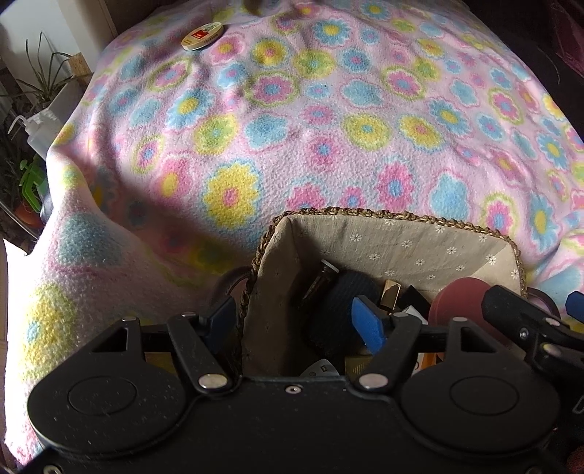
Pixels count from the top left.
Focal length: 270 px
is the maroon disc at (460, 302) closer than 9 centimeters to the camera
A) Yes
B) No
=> B)
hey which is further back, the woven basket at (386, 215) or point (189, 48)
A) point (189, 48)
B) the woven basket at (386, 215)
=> A)
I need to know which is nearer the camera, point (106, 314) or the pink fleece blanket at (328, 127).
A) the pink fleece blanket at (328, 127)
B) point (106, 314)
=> B)
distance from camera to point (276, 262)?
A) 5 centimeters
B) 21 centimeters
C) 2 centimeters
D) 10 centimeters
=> B)
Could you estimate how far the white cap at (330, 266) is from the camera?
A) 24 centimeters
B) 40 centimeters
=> A)
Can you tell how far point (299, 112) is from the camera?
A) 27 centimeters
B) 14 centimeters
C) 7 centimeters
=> A)
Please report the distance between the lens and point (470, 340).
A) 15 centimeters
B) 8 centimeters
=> B)
